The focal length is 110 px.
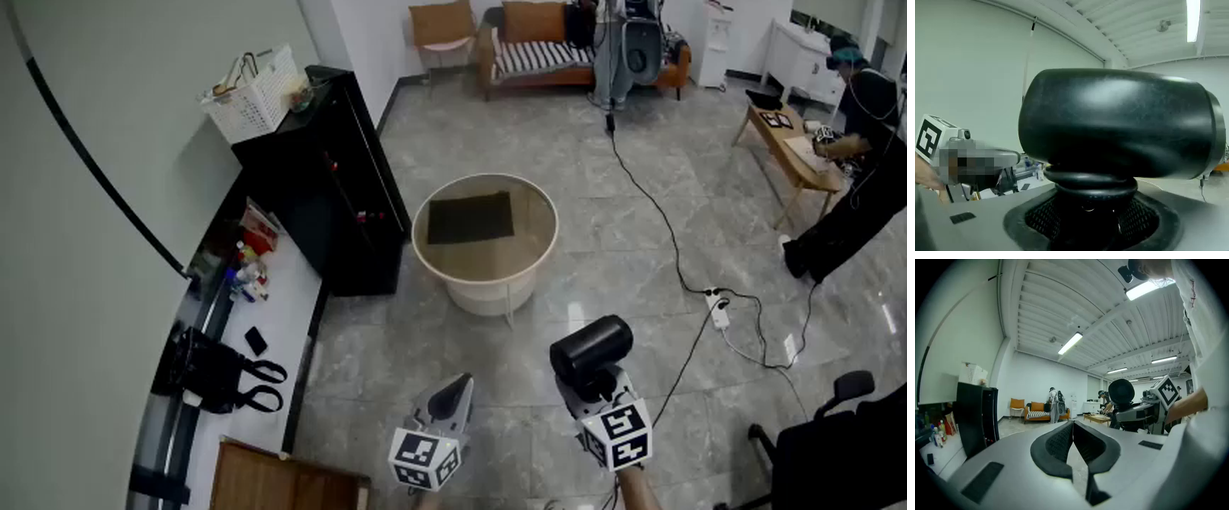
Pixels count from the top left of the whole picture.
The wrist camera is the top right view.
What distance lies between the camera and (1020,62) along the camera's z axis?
129.1cm

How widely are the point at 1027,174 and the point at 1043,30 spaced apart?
2056 mm

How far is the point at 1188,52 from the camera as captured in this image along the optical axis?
5.272 feet

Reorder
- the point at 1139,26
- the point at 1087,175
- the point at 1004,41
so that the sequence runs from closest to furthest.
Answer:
the point at 1087,175 < the point at 1004,41 < the point at 1139,26

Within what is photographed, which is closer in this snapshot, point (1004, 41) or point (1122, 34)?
point (1004, 41)

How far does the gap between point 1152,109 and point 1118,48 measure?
124.88 inches

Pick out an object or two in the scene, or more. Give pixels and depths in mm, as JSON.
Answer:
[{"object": "hair dryer", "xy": [1118, 123], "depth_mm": 47}]

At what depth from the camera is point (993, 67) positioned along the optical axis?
1094 millimetres

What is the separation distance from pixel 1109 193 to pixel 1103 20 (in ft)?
8.11

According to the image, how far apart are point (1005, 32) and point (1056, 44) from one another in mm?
784

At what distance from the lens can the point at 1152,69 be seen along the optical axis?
2505 millimetres

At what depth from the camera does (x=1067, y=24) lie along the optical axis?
4.868 feet

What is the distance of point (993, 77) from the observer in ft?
3.64

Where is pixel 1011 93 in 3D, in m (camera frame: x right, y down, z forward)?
(-0.697, -0.351, 1.250)

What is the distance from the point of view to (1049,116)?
0.189 ft

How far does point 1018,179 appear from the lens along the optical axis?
136.0cm

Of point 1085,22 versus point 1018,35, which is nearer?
point 1018,35

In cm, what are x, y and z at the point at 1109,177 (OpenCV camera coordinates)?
(2.0, 2.9, 5.9)
